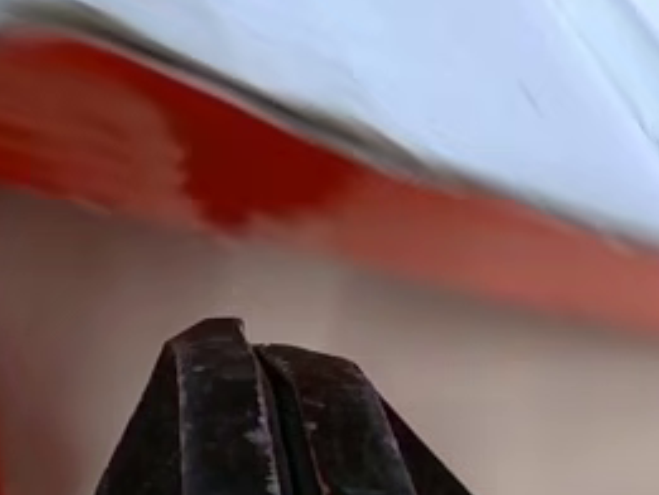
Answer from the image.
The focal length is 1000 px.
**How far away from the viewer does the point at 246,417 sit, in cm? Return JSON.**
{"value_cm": 7}

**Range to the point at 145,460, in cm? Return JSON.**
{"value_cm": 7}

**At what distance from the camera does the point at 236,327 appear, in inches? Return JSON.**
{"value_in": 4}

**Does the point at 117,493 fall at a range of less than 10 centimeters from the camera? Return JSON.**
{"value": true}

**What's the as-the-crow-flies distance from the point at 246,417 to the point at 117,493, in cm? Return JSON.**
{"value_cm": 1}

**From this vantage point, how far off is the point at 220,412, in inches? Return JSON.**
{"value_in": 3}

